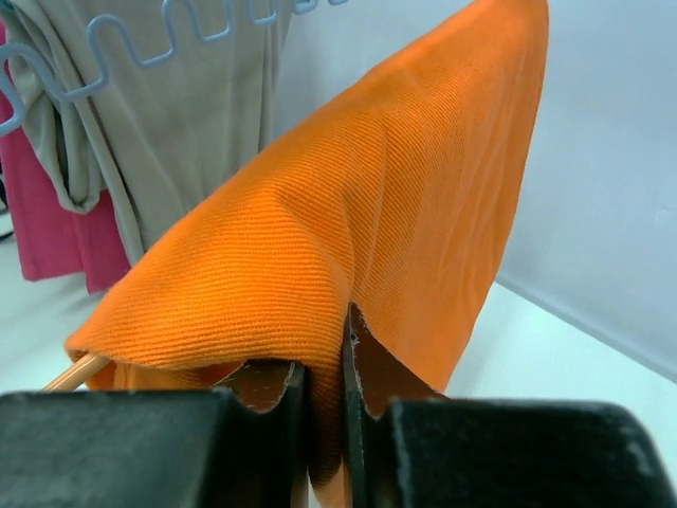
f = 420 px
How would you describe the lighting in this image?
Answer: The scene is brightly and fairly evenly lit, with pale surfaces in the background.
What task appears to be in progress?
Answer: The gripper appears to be handling an orange ribbed textile, possibly to hang it up or take it down.
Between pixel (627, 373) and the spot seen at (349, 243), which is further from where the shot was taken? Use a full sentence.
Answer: In terms of distance to the camera, between the spot seen at (349, 243) and pixel (627, 373) the larger belongs to pixel (627, 373).
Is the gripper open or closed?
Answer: Closed on orange fabric
